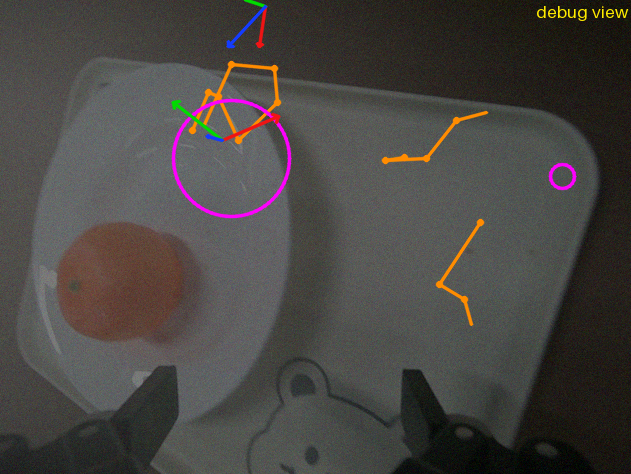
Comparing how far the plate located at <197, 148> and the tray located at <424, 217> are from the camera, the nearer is the tray.
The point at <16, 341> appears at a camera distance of 352 mm.
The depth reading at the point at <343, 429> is 206 mm.
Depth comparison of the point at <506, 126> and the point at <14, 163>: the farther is the point at <14, 163>.
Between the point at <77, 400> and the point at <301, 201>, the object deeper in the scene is the point at <77, 400>.
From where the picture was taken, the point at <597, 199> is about 167 mm away.
